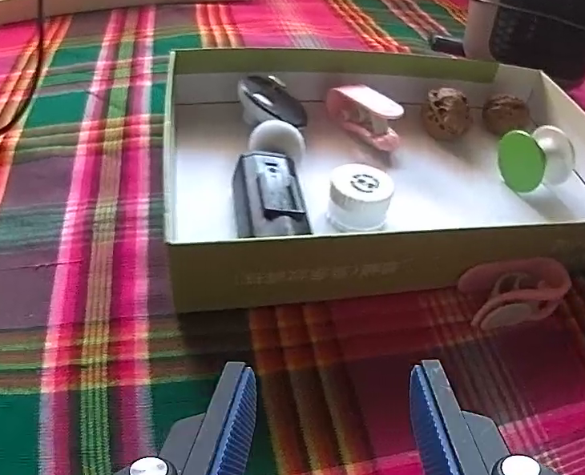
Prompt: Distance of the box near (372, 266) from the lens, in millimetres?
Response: Approximately 169 millimetres.

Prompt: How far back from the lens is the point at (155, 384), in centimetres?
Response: Somewhere near 15.2 centimetres.

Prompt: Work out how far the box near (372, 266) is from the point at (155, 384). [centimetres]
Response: 8.4 centimetres or so.

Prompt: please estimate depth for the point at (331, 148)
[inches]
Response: I'd say 9.8 inches.

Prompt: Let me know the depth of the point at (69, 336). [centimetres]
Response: 16.0 centimetres or so.

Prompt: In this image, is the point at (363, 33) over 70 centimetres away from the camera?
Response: no

